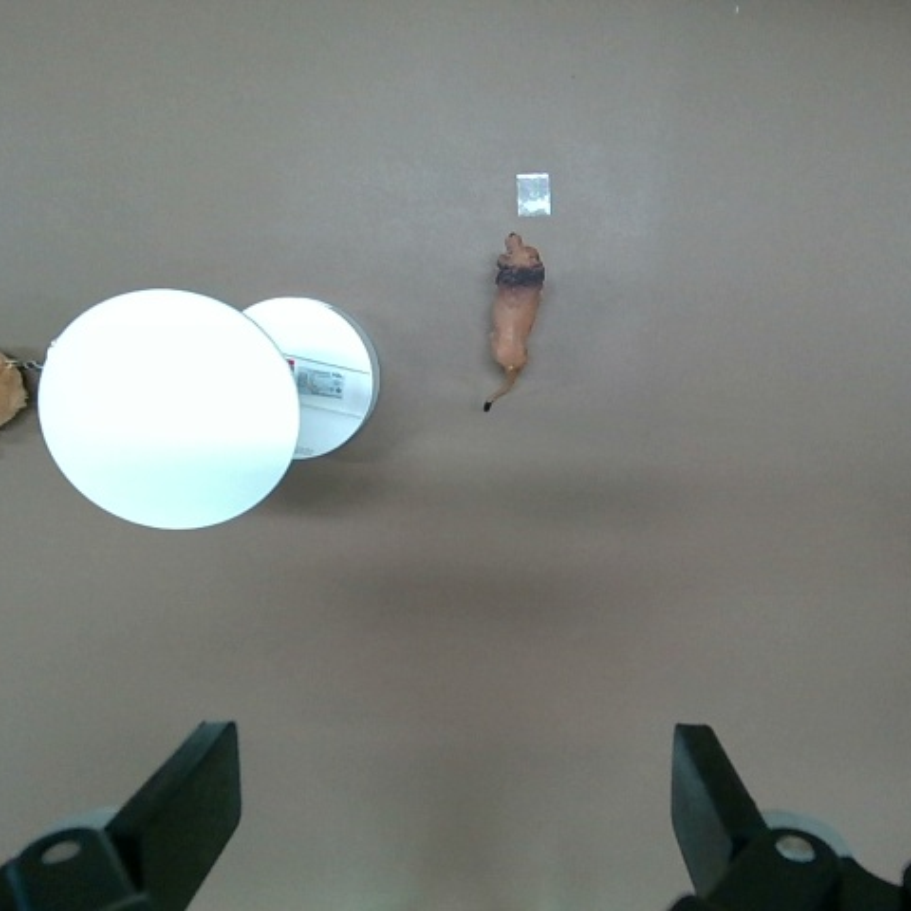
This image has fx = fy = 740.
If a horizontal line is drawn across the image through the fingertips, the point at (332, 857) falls below it.
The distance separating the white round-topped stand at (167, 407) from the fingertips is 256 mm.
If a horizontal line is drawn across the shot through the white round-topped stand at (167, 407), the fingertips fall below it.
